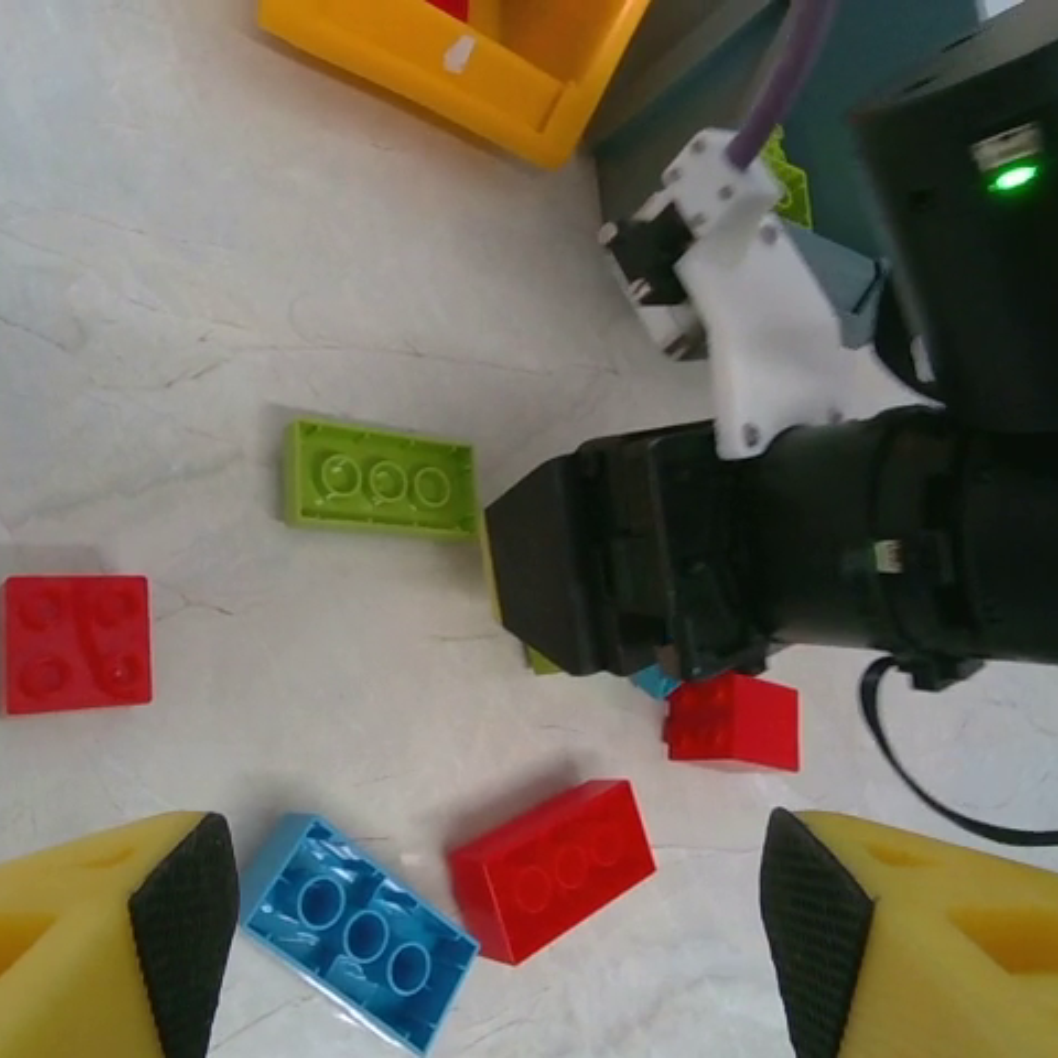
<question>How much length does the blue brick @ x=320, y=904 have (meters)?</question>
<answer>0.065 m</answer>
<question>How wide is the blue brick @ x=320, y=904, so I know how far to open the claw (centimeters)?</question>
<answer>3.0 cm</answer>
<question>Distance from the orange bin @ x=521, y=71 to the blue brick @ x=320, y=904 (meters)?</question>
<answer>0.275 m</answer>
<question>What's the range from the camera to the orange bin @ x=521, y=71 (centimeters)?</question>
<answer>30.2 cm</answer>
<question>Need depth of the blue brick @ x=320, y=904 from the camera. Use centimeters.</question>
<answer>22.0 cm</answer>
